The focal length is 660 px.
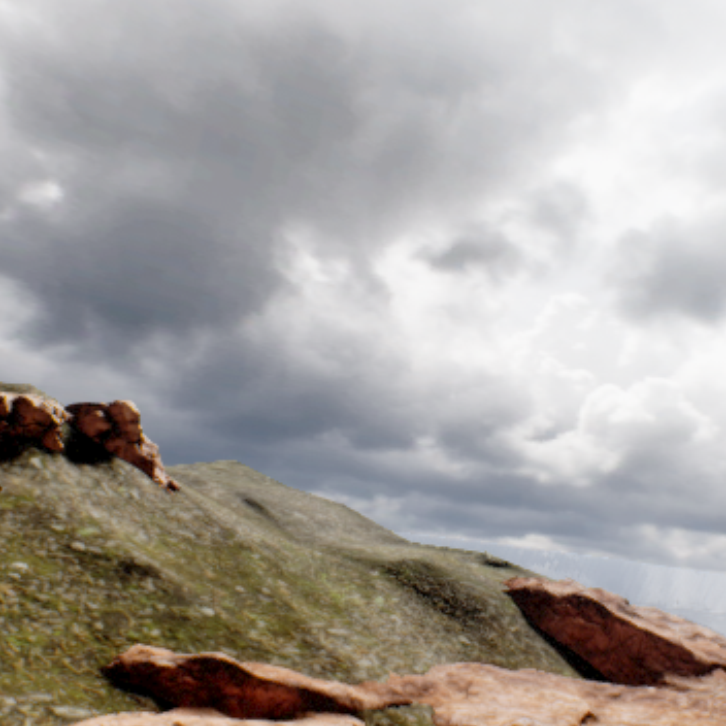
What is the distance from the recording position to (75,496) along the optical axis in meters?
69.6

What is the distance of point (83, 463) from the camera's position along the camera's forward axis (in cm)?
7535

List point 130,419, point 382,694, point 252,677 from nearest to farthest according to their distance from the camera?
point 252,677
point 382,694
point 130,419

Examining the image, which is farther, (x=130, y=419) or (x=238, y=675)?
(x=130, y=419)

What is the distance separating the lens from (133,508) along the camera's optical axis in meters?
73.0

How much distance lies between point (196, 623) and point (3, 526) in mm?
18509

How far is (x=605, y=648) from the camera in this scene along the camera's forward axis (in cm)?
7451

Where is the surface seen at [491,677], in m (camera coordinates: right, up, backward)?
(12.18, -28.97, -59.40)

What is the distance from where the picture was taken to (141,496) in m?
76.5

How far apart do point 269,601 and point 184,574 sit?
317 inches

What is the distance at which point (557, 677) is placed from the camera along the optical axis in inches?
2500

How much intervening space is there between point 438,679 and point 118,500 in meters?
38.2

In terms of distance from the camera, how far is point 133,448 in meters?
82.7

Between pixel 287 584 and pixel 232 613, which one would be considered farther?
pixel 287 584

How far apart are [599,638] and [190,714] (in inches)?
2010

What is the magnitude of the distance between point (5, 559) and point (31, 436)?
19.7 metres

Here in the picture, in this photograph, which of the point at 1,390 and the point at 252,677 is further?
the point at 1,390

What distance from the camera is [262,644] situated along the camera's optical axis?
182ft

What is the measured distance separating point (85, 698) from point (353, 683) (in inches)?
773

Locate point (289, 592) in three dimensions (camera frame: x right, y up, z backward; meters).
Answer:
(-6.64, -22.86, -66.81)

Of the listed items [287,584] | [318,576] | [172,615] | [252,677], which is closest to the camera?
[252,677]

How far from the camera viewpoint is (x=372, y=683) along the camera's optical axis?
5323 cm

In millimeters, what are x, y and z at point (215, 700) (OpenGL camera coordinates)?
(-9501, -22871, -46384)
